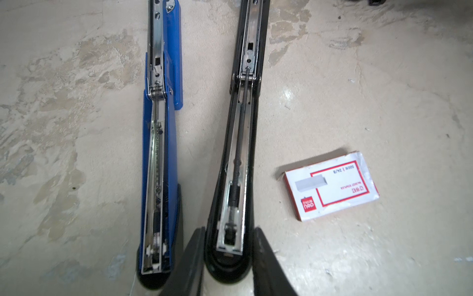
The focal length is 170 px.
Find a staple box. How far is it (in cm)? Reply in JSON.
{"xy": [331, 185], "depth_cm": 14.1}
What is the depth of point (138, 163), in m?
0.16
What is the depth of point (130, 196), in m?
0.15
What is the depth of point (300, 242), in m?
0.14
